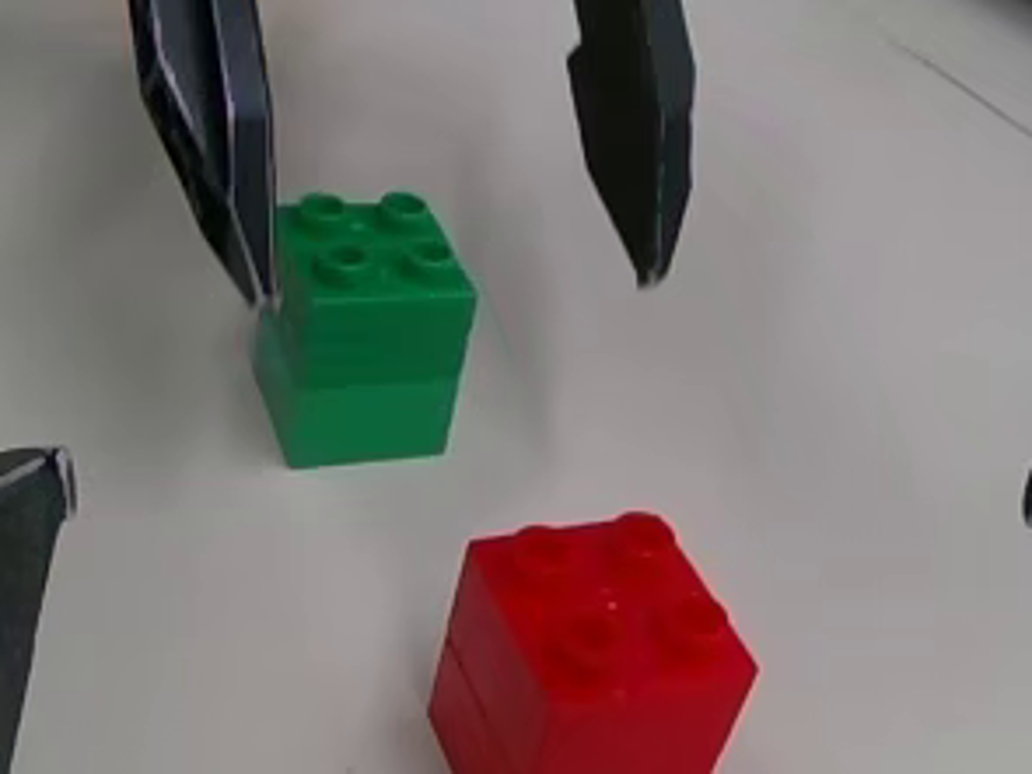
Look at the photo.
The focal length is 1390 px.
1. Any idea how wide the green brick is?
0.032m, roughly.
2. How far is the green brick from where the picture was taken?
That's 0.231m.
